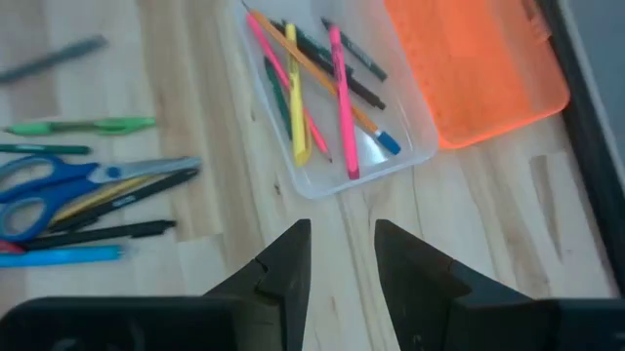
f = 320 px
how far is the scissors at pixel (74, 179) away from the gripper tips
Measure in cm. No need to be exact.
Approximately 29 cm.

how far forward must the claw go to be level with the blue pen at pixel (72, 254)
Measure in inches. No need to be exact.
6 in more.

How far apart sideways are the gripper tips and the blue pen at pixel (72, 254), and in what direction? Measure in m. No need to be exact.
0.22 m left, more or less.

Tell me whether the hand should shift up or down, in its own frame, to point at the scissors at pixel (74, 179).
Move the gripper down.

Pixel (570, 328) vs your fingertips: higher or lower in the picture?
In the picture, pixel (570, 328) appears lower than the fingertips.

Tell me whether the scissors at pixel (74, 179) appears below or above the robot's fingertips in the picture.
In the picture, the scissors at pixel (74, 179) is above the robot's fingertips.

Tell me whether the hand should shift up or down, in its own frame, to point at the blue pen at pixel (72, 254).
The gripper should go down.

